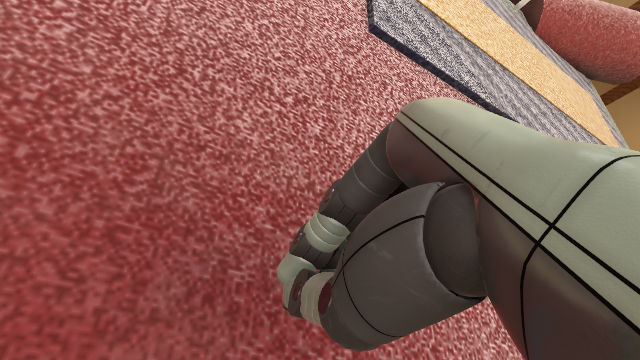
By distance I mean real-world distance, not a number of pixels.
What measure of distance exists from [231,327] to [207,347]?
2.0 cm

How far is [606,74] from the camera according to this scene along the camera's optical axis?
1.380 metres

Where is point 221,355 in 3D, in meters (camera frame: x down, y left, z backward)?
(0.113, 0.063, -0.242)

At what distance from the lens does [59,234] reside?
0.222m

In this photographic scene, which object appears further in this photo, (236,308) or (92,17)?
(92,17)

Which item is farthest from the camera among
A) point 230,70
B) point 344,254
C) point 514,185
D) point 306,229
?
point 230,70

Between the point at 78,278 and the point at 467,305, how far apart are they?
21.7 centimetres

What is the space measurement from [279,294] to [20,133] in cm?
20.2

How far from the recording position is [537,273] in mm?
66

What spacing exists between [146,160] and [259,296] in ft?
0.425

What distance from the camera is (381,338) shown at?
116 millimetres

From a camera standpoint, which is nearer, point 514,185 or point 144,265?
point 514,185

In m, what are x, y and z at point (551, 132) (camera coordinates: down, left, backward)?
(-0.105, -0.512, -0.831)

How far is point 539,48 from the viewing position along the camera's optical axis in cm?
118.0

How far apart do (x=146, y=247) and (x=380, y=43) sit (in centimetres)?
47.5

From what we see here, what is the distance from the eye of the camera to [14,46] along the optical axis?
0.260 meters

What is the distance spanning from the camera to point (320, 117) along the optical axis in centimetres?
41.5

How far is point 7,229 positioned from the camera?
0.209 meters

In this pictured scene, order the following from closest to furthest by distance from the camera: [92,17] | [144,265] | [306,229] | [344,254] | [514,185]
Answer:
[514,185], [344,254], [306,229], [144,265], [92,17]

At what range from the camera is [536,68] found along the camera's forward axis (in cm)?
100.7

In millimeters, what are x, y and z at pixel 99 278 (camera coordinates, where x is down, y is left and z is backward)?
(59, 131, -223)

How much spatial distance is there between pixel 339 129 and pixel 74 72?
252mm

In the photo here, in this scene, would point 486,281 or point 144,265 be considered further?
point 144,265
